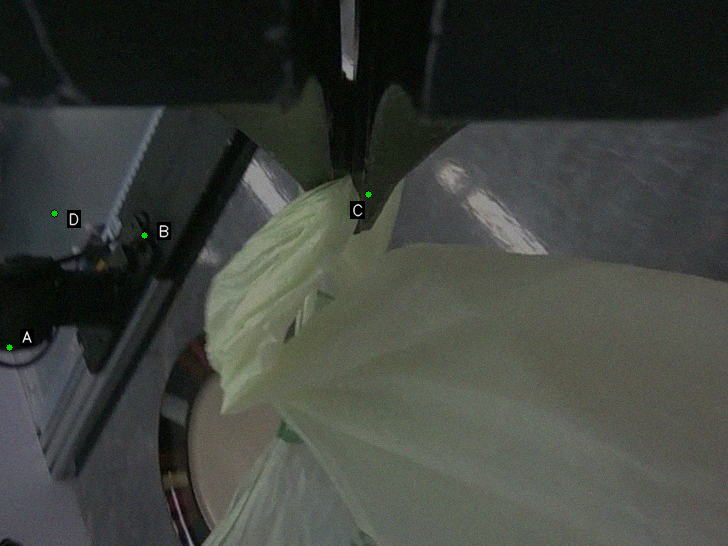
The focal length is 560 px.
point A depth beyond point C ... 39.6 cm
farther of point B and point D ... point D
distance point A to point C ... 52.8 cm
